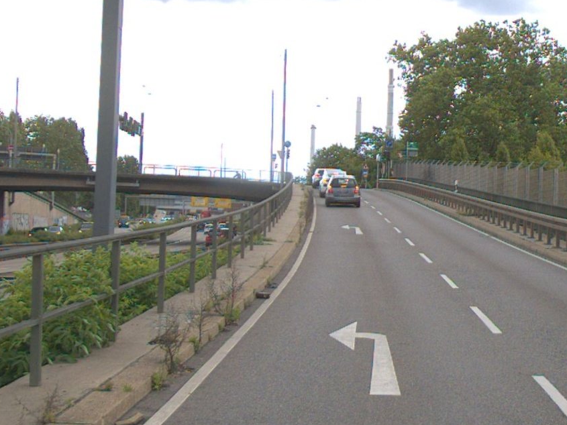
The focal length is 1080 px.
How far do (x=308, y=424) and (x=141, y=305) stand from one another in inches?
309

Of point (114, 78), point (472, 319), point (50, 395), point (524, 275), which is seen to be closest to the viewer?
point (50, 395)

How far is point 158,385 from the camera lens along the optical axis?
8892 millimetres

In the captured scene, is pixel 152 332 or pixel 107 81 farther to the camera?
pixel 107 81

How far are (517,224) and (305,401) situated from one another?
93.5 feet

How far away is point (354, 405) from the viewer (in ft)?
27.3

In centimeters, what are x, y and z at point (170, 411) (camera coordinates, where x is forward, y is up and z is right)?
(803, -138, -81)

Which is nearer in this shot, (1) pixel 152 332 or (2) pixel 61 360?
(2) pixel 61 360

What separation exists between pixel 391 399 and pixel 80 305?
9.50ft

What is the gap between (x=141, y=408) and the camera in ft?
26.8

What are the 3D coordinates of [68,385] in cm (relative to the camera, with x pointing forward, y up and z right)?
(845, -124, -160)

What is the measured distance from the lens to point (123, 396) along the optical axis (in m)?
8.08

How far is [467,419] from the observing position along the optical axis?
788cm

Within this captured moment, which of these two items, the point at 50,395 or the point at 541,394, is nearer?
the point at 50,395

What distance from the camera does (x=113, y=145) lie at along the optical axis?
17.4 meters

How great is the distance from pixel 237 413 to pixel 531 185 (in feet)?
106

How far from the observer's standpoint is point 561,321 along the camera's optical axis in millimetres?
14066

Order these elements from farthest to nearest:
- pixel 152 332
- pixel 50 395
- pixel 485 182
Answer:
1. pixel 485 182
2. pixel 152 332
3. pixel 50 395

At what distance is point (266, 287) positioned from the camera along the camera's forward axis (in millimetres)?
18127

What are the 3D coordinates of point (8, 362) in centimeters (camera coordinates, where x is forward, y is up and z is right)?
(944, -120, -228)

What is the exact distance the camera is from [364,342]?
1206 centimetres

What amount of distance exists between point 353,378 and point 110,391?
2.31m

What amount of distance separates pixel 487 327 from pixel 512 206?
23.9 metres
